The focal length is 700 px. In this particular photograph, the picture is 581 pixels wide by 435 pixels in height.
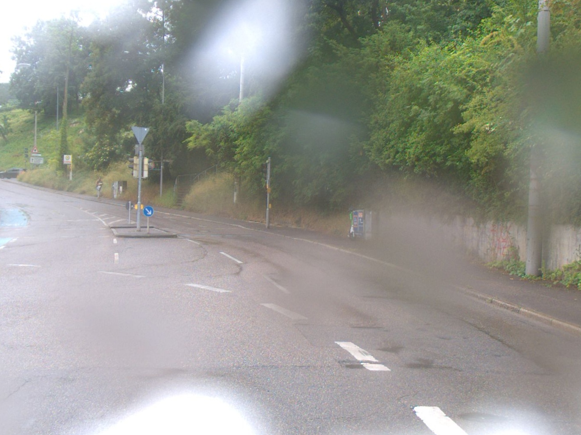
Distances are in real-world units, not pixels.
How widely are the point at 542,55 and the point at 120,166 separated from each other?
54.8 meters

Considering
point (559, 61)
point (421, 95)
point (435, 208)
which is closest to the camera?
point (559, 61)

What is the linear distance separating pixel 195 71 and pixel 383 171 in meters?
35.8

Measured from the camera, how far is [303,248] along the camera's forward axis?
2366 cm

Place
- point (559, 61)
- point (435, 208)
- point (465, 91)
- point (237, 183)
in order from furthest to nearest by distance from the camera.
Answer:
point (237, 183) → point (435, 208) → point (465, 91) → point (559, 61)

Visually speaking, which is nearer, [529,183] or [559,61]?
[559,61]

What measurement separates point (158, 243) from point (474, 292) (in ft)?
44.4

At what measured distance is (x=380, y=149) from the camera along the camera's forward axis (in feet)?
75.9

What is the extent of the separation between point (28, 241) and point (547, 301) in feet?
64.3

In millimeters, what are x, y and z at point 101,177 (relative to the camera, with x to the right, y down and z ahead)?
(-15841, -3201, 57796)

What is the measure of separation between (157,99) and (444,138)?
141 ft

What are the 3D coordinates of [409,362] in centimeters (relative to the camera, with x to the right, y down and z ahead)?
(128, 148, 755)

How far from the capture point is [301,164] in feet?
110

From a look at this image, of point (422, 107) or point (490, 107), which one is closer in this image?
point (490, 107)

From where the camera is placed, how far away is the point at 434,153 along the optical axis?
20726 millimetres

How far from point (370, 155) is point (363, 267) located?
710cm

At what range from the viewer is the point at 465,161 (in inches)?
760

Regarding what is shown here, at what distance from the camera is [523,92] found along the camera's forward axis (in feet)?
48.8

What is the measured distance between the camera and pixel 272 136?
34.4m

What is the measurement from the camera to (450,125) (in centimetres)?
1951

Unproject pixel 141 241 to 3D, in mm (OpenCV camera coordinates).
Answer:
(-5416, 849, 25105)

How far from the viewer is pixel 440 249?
854 inches

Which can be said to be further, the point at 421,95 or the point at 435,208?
the point at 435,208
